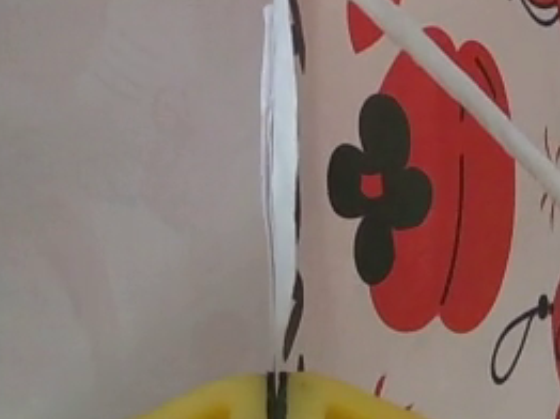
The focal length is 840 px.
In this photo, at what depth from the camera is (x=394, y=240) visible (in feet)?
0.413

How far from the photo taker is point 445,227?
13.9cm

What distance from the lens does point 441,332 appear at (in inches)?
5.43

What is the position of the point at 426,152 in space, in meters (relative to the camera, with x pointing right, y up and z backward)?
(0.023, 0.009, -0.134)

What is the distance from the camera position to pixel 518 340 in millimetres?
163

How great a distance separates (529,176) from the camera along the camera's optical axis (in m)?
0.166

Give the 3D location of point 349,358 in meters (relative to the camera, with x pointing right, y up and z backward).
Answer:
(0.009, -0.020, -0.116)

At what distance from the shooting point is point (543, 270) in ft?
0.570

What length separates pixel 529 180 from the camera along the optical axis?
16.6 centimetres

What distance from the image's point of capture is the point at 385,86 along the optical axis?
0.124 metres

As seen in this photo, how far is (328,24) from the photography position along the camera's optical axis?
4.37 inches

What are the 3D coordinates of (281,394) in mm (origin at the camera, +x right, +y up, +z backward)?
(0, -18, -86)
